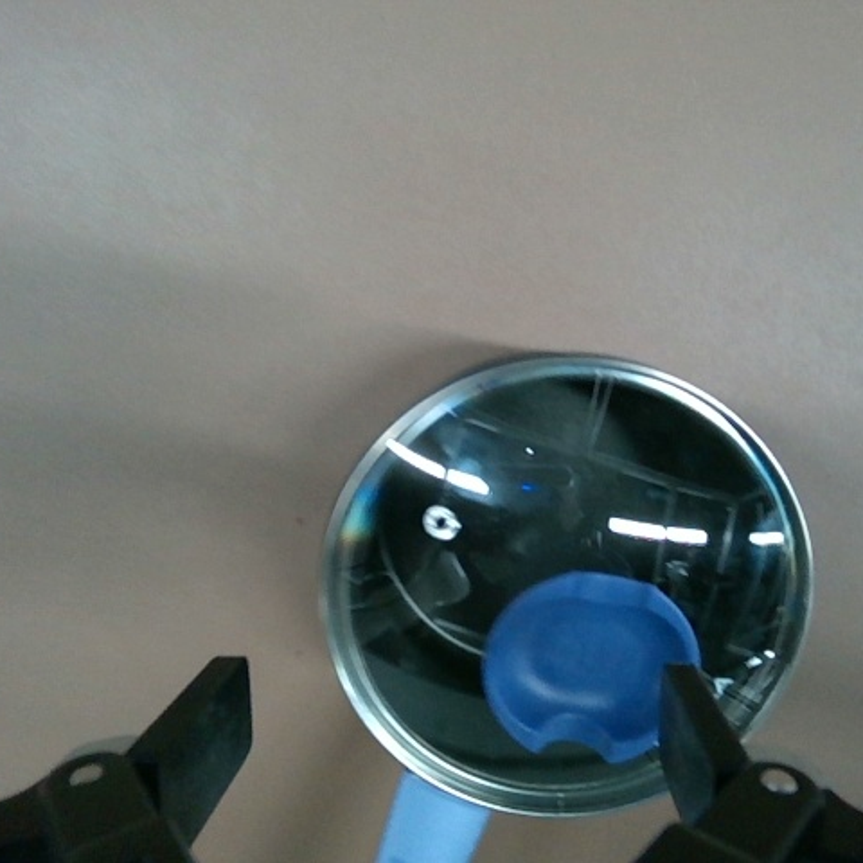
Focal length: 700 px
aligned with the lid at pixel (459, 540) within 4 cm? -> yes
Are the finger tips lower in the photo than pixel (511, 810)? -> no
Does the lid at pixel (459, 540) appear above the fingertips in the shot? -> yes
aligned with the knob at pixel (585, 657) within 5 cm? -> yes
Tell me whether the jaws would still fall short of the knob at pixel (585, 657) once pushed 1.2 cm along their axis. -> yes
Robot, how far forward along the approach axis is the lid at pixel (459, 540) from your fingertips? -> 9.7 cm
